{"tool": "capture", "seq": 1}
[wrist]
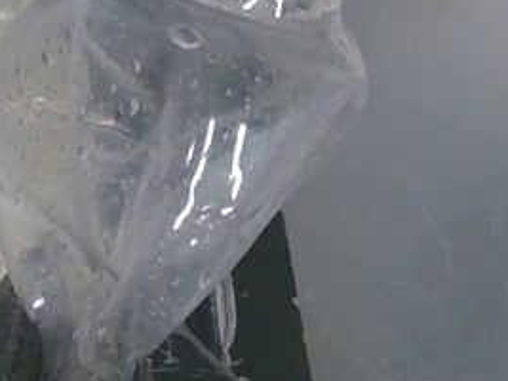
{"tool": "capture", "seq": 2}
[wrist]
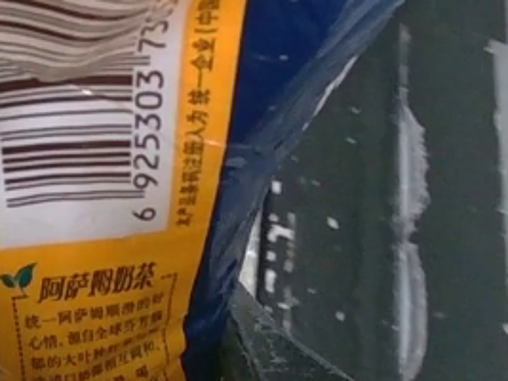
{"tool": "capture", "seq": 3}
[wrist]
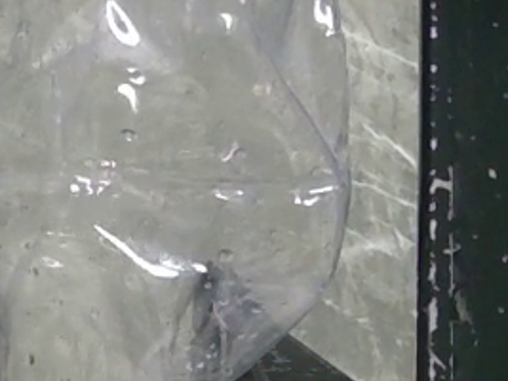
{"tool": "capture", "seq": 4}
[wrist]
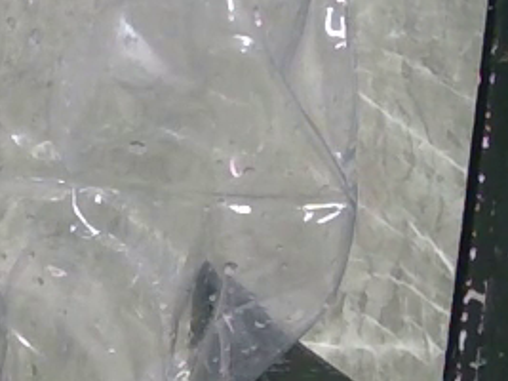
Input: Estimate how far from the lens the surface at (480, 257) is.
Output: 41.4 centimeters
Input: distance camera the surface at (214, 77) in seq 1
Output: 8.5 centimeters
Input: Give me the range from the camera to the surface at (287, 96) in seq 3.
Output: 8.7 centimeters
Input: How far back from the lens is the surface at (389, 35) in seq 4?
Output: 44.7 centimeters
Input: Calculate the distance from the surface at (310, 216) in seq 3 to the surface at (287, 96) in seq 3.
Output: 1.3 centimeters
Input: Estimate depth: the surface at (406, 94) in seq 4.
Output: 43.7 centimeters
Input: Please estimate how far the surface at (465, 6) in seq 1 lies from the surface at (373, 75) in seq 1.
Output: 15.3 centimeters
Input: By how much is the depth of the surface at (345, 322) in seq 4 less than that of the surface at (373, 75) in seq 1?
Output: 21.5 centimeters
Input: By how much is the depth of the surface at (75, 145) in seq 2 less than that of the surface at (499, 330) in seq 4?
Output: 33.2 centimeters
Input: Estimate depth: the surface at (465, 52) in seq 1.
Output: 67.4 centimeters
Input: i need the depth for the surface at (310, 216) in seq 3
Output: 9.0 centimeters
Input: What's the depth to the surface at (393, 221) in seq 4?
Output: 40.8 centimeters
